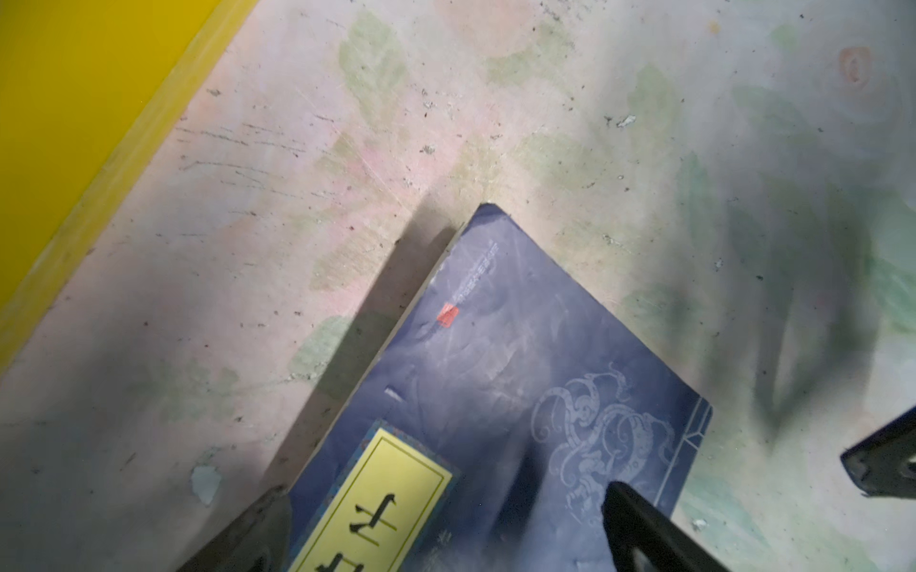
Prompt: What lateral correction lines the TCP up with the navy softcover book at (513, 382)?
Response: 2.4 cm to the right

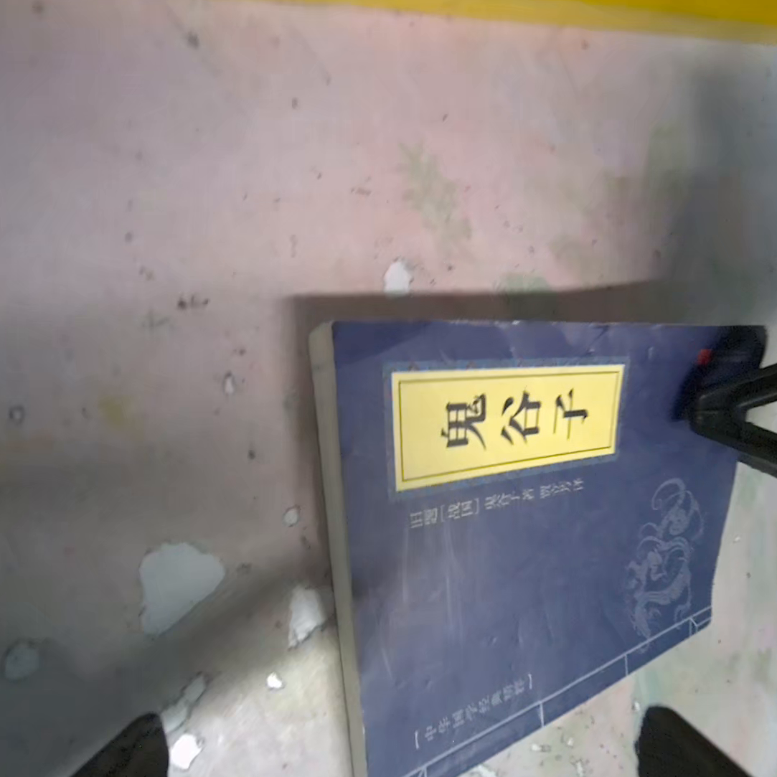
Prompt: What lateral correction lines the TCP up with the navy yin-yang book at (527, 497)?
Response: 3.9 cm to the right

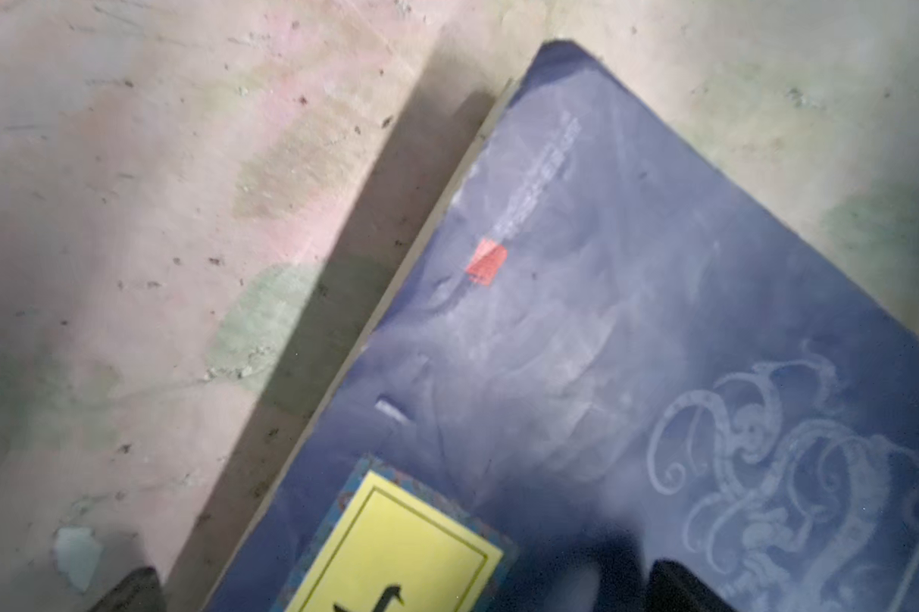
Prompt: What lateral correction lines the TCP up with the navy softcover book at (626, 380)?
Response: 4.3 cm to the right

